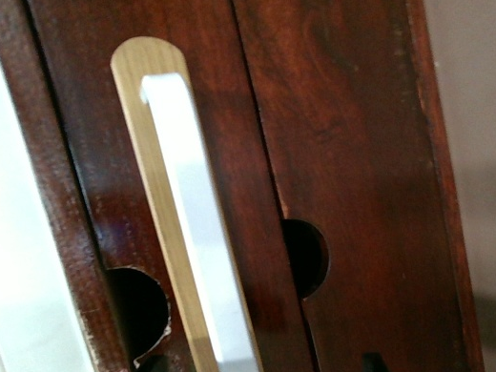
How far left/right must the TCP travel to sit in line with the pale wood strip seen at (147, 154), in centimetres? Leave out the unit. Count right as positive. -4.6
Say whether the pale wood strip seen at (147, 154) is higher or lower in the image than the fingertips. higher
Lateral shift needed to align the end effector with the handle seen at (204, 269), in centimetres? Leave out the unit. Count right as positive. -1.9
